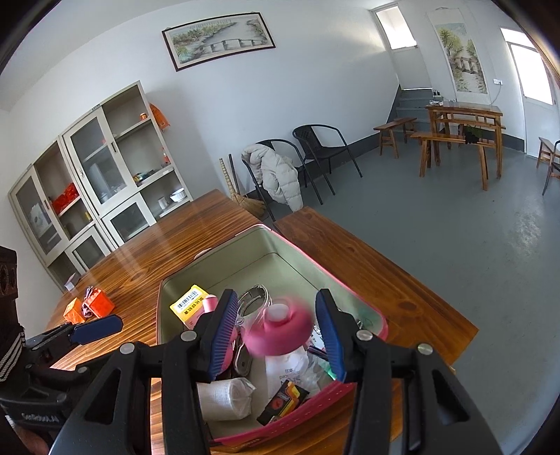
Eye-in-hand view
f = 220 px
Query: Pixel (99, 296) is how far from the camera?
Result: About 345 millimeters
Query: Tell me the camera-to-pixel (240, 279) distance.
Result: About 314 millimeters
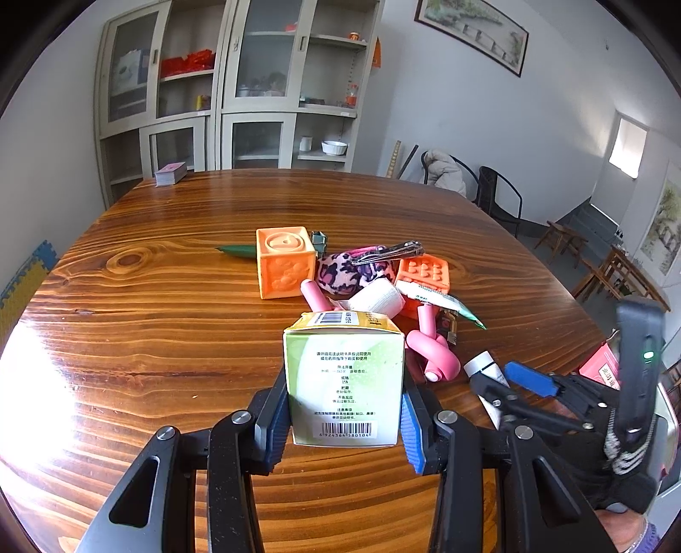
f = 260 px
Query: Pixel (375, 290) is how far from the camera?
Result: About 229 millimeters
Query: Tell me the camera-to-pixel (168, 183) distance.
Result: About 477 millimeters
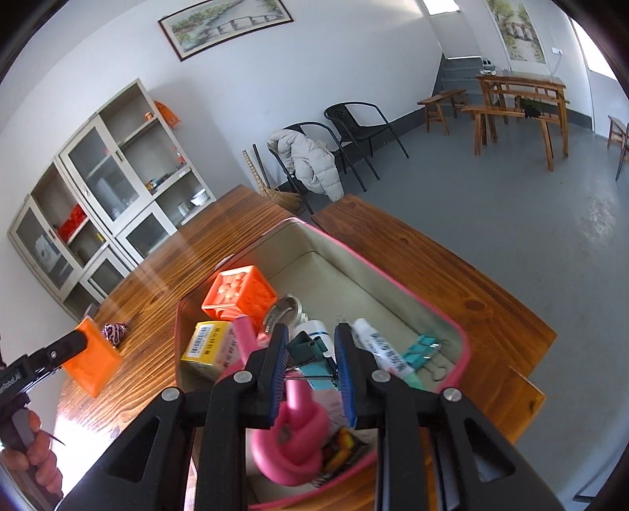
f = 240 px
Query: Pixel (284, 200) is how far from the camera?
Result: About 2089 millimeters
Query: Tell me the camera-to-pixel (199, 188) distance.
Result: About 1803 millimeters
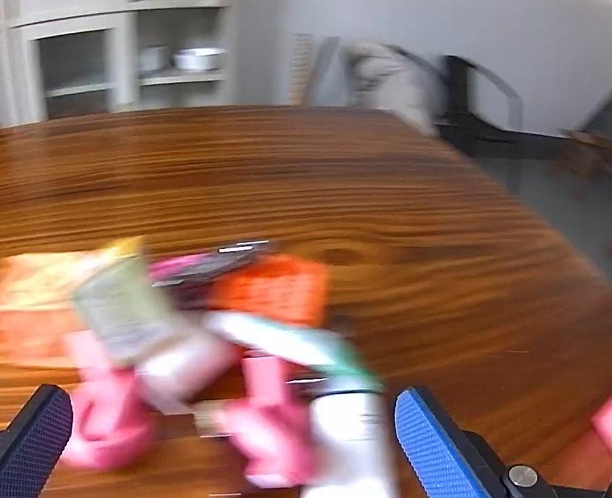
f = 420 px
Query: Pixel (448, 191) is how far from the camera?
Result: About 519 millimeters
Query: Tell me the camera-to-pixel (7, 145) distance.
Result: About 491 millimeters
